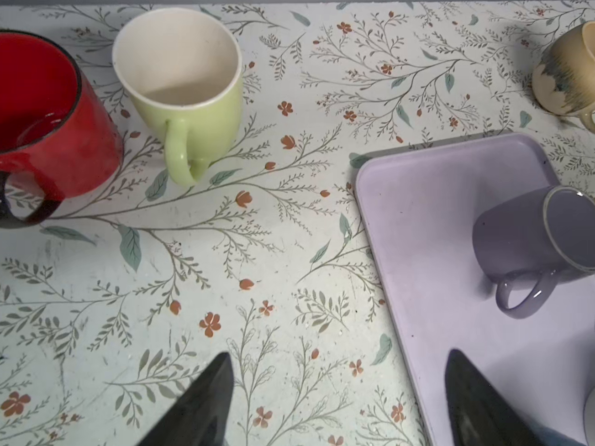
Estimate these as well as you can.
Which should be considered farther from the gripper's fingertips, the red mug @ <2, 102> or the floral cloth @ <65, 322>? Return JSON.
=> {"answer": "red mug"}
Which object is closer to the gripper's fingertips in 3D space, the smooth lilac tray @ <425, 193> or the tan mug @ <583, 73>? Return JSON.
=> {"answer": "smooth lilac tray"}
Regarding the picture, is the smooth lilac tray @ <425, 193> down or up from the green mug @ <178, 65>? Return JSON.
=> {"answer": "down"}
